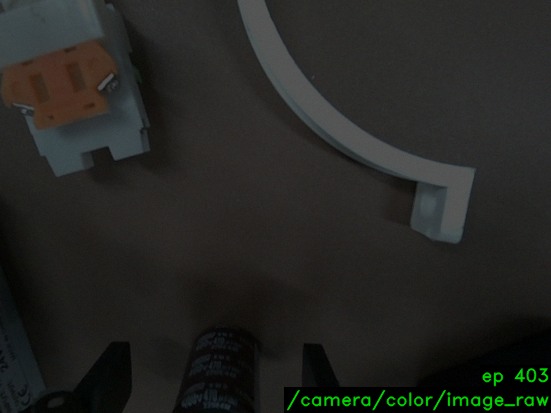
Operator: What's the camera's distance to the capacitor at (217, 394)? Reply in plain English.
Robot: Looking through the camera, the capacitor at (217, 394) is about 12.3cm away.
